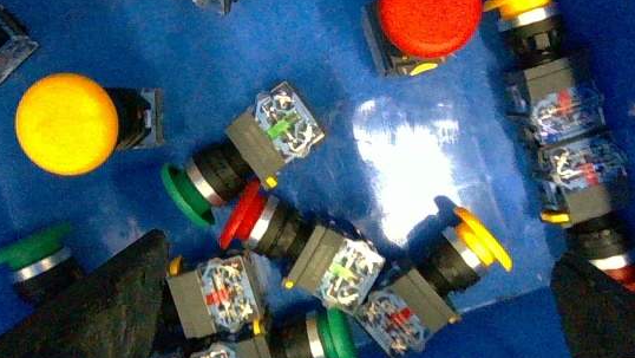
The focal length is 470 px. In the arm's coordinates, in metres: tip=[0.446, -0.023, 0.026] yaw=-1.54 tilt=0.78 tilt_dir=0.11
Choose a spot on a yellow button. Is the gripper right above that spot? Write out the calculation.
Yellow button: at (65, 124)
Going straight down, the gripper lands at: (350, 263)
Offset right in the image: about -0.107 m
Offset up in the image: about 0.047 m
Image right, in the arm's axes = (cos(yaw), sin(yaw)) = (cos(-1.54), sin(-1.54)) = (0.031, -1.000)
Image up, in the arm's axes = (-sin(yaw), cos(yaw)) = (1.000, 0.031)
Move = offset right * image right + offset up * image up = -0.107 * (0.031, -1.000) + 0.047 * (1.000, 0.031) = (0.044, 0.108) m
Target = tip + move = (0.446, -0.023) + (0.044, 0.108) = (0.490, 0.085) m
Length of the move = sqrt(0.044^2 + 0.108^2) = 0.117 m
Lined up (within 0.02 m)? 0.117 >= 0.02, so no
